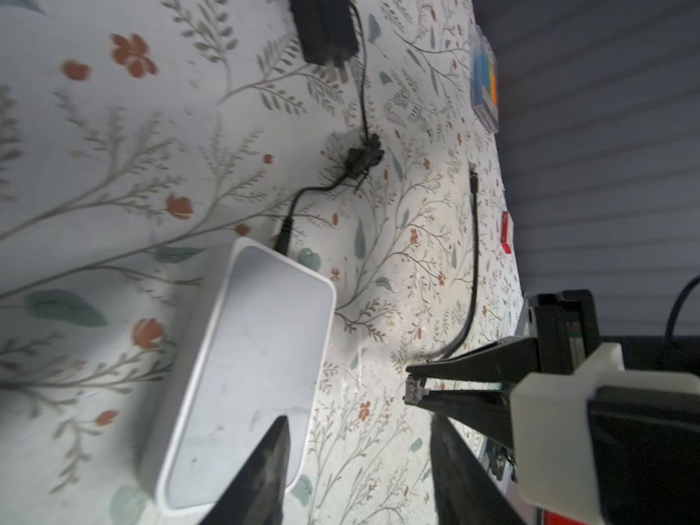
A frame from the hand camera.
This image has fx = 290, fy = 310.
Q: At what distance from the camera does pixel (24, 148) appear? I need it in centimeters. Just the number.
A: 10.3
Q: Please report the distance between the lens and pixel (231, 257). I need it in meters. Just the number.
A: 0.133
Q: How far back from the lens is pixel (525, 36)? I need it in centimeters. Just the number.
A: 53.0
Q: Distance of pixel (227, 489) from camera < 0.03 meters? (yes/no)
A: no
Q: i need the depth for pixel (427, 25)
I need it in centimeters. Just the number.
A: 36.4
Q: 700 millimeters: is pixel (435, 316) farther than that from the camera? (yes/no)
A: no
